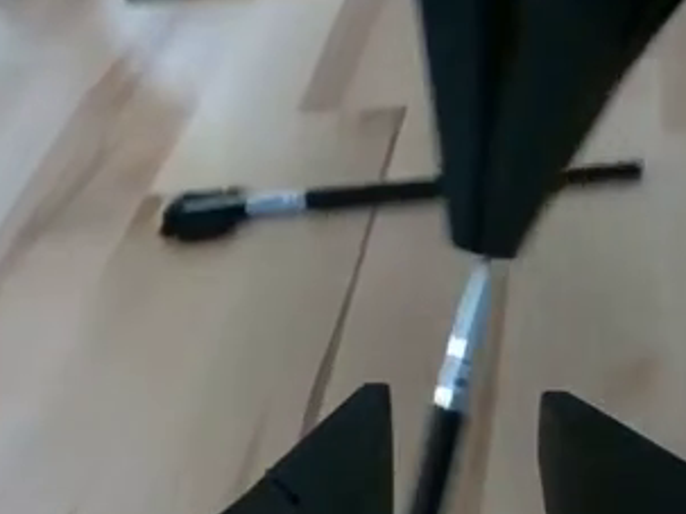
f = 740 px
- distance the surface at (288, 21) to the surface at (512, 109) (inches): 9
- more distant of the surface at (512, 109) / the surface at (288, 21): surface at (288, 21)
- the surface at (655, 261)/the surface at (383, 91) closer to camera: surface at (655, 261)
